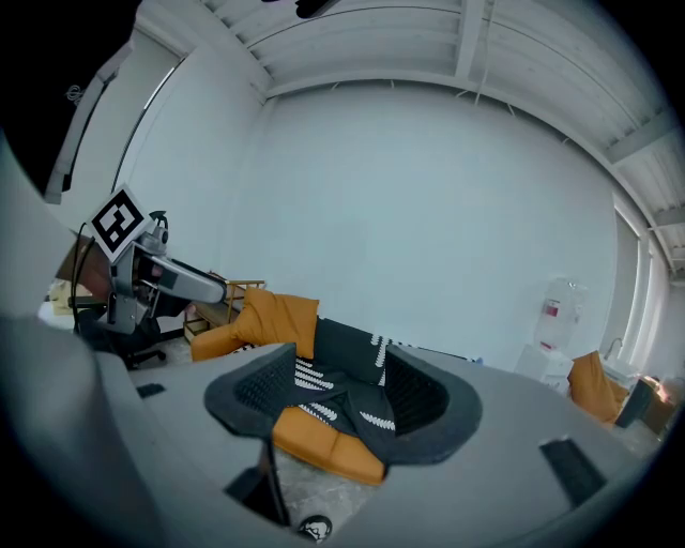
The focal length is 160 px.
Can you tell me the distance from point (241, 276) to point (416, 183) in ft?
5.309

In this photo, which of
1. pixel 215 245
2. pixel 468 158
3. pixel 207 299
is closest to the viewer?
pixel 207 299

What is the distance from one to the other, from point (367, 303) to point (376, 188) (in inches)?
30.28

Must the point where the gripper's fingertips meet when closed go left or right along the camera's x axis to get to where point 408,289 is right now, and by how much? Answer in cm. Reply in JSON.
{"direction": "right", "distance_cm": 42.3}

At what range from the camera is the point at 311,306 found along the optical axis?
1079mm

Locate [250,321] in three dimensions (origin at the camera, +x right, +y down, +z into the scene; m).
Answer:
(-0.545, 0.330, 0.867)

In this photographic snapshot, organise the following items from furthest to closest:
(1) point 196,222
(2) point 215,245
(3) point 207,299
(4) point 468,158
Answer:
(2) point 215,245
(1) point 196,222
(4) point 468,158
(3) point 207,299

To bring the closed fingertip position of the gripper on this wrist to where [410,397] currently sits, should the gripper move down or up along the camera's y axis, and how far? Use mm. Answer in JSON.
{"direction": "down", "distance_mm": 22}

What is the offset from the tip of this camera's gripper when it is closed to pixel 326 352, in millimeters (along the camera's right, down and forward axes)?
(-92, 524, 897)

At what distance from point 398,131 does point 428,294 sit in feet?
3.878

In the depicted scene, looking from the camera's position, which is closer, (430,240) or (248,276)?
(430,240)

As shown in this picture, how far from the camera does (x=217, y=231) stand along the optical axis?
1.329m

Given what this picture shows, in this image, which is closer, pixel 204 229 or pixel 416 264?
pixel 416 264

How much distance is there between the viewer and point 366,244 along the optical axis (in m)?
1.040

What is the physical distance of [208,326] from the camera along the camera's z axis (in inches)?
54.17

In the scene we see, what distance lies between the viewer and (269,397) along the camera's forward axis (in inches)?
2.91

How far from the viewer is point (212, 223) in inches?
49.66

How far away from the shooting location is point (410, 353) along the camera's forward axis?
9.1cm

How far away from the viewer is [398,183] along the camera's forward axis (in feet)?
3.184

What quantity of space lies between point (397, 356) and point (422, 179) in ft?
3.796

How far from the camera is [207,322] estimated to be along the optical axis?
1364mm

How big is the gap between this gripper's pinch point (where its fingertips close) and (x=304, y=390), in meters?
0.848

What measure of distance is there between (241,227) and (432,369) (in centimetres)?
168.7

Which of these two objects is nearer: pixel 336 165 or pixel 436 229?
pixel 436 229

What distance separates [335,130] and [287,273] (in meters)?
1.234

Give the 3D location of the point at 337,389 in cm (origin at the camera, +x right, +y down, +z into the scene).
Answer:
(-2.3, 69.0, 78.1)

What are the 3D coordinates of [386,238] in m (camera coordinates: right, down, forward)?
(0.288, -0.183, 1.002)
